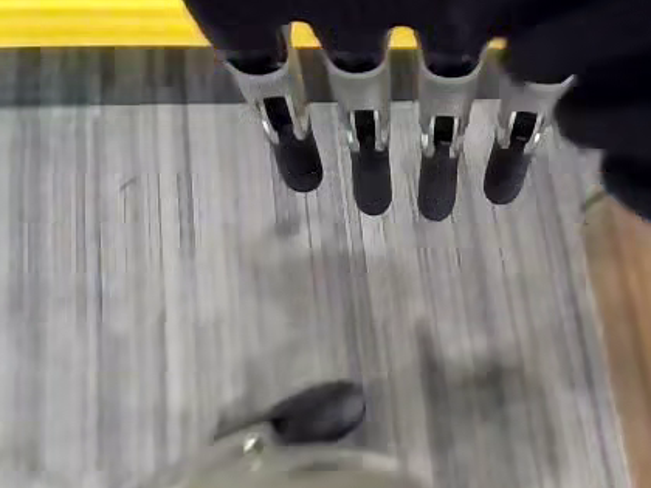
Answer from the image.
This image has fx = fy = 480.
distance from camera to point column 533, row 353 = 60.3 centimetres
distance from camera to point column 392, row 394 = 59.0 centimetres
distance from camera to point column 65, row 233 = 63.4 centimetres
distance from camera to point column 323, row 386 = 59.2 centimetres
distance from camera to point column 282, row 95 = 13.0 centimetres
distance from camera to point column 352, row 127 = 15.3 centimetres
